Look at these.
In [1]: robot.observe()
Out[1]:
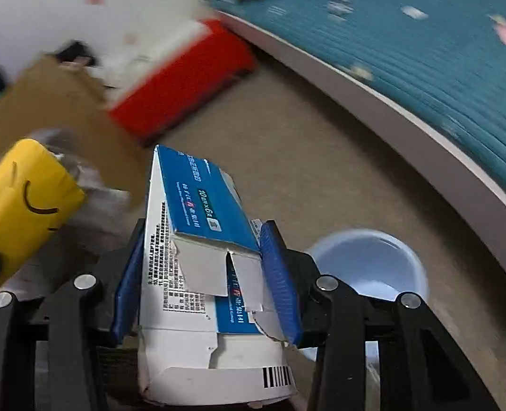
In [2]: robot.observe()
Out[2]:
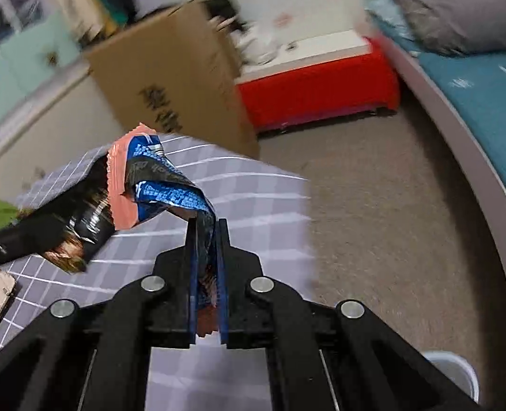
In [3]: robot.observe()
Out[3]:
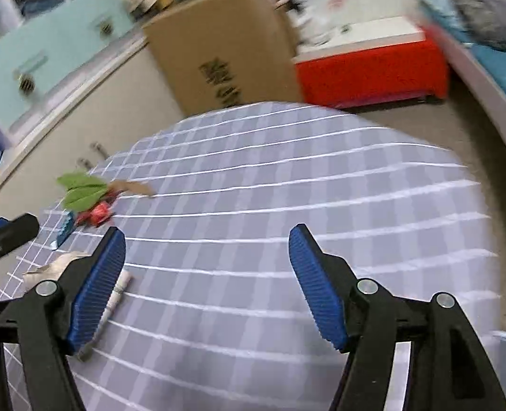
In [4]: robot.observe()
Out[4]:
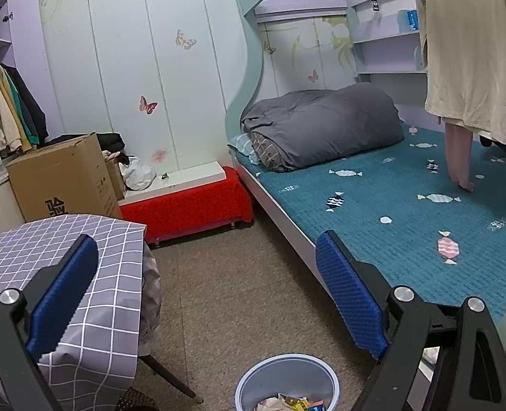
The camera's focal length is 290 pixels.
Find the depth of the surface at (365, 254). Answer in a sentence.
The range from the camera to the surface at (365, 254) is 77.6 cm.
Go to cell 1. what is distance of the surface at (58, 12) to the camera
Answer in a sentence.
The surface at (58, 12) has a depth from the camera of 109.3 cm.
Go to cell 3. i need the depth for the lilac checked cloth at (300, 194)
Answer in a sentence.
In camera coordinates, the lilac checked cloth at (300, 194) has a depth of 27.4 cm.
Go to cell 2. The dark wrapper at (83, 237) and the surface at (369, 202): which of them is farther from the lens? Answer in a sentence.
Of the dark wrapper at (83, 237) and the surface at (369, 202), the one farther from the camera is the surface at (369, 202).
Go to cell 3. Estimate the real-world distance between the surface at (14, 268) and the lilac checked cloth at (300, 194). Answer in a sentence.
The distance separating the surface at (14, 268) and the lilac checked cloth at (300, 194) is roughly 43.1 cm.
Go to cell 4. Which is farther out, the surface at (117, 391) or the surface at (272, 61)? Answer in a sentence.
Out of the surface at (117, 391) and the surface at (272, 61), the one further from the camera is the surface at (272, 61).
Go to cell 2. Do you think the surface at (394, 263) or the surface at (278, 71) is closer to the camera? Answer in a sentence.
Of the surface at (394, 263) and the surface at (278, 71), the shallower in depth is the surface at (394, 263).
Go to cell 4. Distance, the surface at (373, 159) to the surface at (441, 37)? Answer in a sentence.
The distance of the surface at (373, 159) from the surface at (441, 37) is about 83.6 cm.
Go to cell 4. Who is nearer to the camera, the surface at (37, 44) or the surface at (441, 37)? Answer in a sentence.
Comparing the surface at (37, 44) with the surface at (441, 37), the nearer to the camera is the surface at (441, 37).
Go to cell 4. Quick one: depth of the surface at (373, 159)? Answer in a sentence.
The range from the camera to the surface at (373, 159) is 142.2 cm.
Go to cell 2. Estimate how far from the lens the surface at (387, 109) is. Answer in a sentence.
Measured from the camera, the surface at (387, 109) is 140.4 cm away.
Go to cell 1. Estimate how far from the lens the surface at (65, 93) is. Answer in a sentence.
The distance between the lens and the surface at (65, 93) is 97.4 cm.
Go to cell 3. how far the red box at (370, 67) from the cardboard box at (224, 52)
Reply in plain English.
Straight-line distance, the red box at (370, 67) to the cardboard box at (224, 52): 72.4 cm.
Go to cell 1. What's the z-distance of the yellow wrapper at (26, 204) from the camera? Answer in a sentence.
Measured from the camera, the yellow wrapper at (26, 204) is 11.1 cm away.
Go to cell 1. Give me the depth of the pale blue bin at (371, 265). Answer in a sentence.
The z-distance from the camera to the pale blue bin at (371, 265) is 59.7 cm.
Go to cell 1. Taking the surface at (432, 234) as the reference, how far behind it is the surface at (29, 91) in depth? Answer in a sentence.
The front-to-back separation from the surface at (432, 234) back to the surface at (29, 91) is 13.4 cm.
